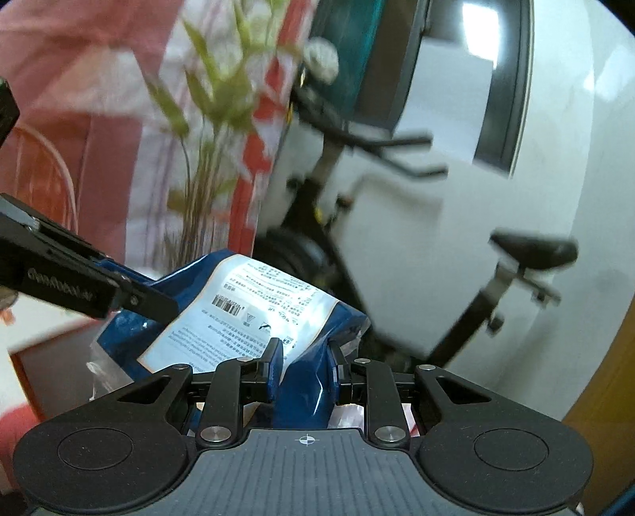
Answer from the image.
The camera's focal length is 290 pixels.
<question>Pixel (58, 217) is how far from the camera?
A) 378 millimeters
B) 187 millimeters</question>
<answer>A) 378 millimeters</answer>
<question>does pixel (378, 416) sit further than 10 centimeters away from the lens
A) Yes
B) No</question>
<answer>B) No</answer>
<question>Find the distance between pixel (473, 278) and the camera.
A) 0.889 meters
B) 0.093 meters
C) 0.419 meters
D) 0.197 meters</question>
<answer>A) 0.889 meters</answer>
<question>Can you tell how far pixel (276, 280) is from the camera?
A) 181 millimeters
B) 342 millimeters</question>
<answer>A) 181 millimeters</answer>
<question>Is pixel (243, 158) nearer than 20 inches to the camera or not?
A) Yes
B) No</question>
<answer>B) No</answer>
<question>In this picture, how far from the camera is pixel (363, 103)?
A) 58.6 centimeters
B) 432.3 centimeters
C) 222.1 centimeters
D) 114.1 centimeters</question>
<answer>D) 114.1 centimeters</answer>
